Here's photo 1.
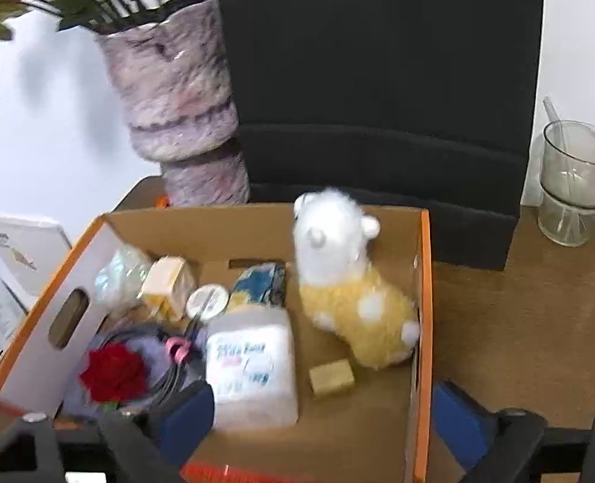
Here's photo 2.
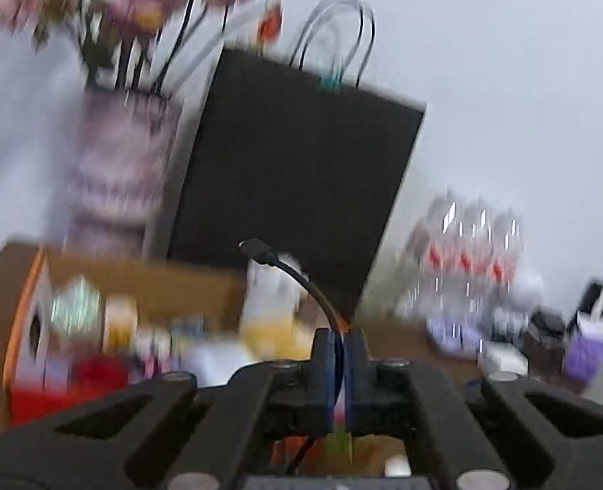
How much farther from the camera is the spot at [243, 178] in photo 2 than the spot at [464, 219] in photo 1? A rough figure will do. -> 0.21 m
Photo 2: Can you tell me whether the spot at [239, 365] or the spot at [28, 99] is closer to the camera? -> the spot at [239, 365]
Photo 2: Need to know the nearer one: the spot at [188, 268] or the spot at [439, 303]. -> the spot at [188, 268]
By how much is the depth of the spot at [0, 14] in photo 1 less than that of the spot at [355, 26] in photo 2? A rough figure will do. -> 0.32 m
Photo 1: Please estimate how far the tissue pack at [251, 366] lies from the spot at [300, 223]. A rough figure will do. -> roughly 0.10 m
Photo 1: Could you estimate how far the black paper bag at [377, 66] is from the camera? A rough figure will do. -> roughly 0.31 m
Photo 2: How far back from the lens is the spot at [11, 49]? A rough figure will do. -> roughly 0.55 m
